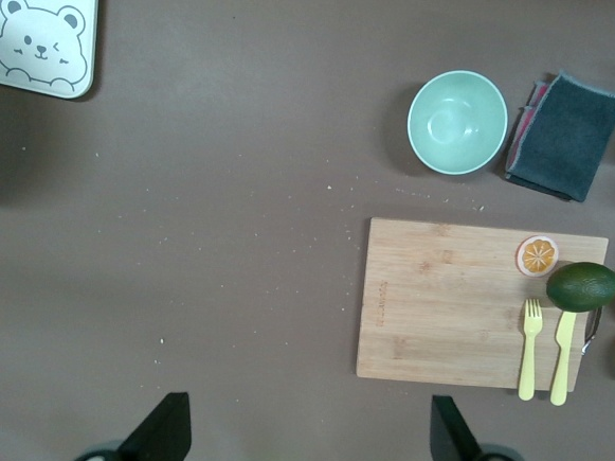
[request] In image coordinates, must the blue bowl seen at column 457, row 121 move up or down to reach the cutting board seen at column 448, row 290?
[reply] down
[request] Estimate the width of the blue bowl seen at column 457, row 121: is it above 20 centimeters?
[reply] no
